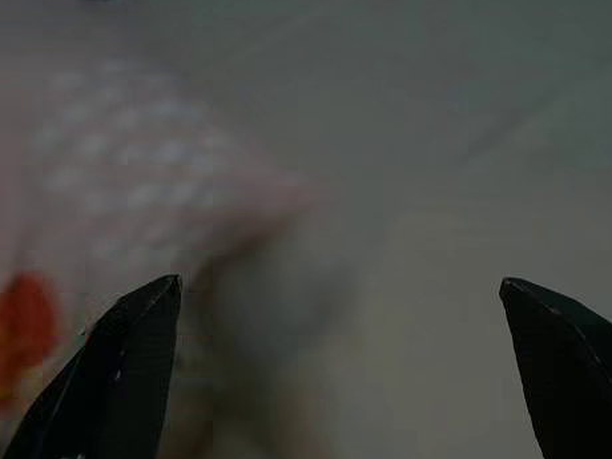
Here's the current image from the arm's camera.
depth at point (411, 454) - 11.4in
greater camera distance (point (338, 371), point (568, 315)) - point (338, 371)
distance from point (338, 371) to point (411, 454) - 2.3in
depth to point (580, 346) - 3.3in
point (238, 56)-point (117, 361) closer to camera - point (117, 361)
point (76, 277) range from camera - 12.9in
